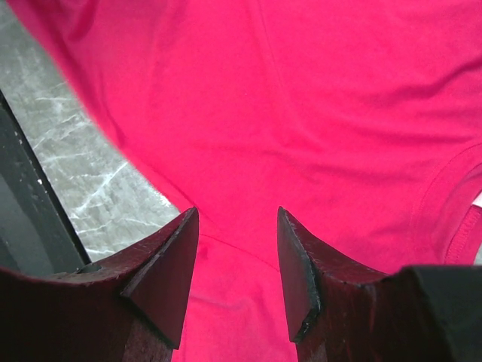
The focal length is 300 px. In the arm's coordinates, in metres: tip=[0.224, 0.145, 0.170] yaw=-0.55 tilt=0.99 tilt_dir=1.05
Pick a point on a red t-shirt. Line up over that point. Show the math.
Red t-shirt: pixel (334, 111)
Going straight down, the gripper lands at: (251, 215)
Gap right in the picture ≈ 0.086 m
Gap up in the picture ≈ 0.108 m
Picture right, in the arm's axes = (cos(yaw), sin(yaw)) = (cos(-0.55), sin(-0.55)) = (0.853, -0.523)
Picture up, in the arm's axes = (-sin(yaw), cos(yaw)) = (0.523, 0.853)
Move = gap right × picture right + gap up × picture up = 0.086 × (0.853, -0.523) + 0.108 × (0.523, 0.853) = (0.130, 0.047) m
Target = tip + move = (0.224, 0.145) + (0.130, 0.047) = (0.354, 0.192) m
Distance to move = √(0.130² + 0.047²) = 0.138 m
Lined up before moving (within 0.02 m)? 0.138 ≥ 0.02, so no
